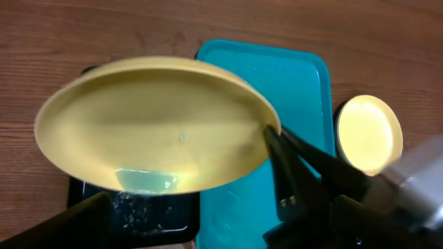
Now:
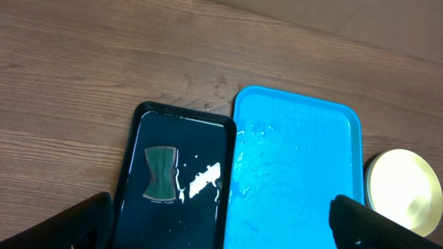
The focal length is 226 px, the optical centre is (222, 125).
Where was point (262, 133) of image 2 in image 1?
hidden
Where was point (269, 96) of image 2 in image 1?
[233, 50]
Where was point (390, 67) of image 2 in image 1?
[354, 11]
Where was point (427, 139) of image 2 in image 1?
[390, 81]
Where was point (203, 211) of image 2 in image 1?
hidden
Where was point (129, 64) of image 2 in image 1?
[65, 25]
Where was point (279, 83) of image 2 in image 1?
[242, 35]
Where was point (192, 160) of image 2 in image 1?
hidden
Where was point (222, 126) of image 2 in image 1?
hidden
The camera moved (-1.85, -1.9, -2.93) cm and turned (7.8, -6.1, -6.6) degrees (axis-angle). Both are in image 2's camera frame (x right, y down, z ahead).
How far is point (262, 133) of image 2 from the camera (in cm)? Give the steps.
Same point in image 1: hidden, so can't triangulate
Estimated depth ≈ 47.2 cm
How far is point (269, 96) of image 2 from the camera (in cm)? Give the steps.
Same point in image 1: (233, 50)
Lens distortion: small
Corrected for the turn = (233, 50) rotated by (-7.8, 6.1, 6.6) degrees = (263, 85)
Parallax in y = 85 - 96 = -11 px
Pixels from centre = 85 - 125 = -40 px
Depth = (focal length · move down - pixels from centre · move ahead) / parallax = (226 · (-1.9) - (-40) · (-2.93)) / (-11) = (-429.4 - 117.2) / (-11) = -546.6 / (-11) = 49.7 cm
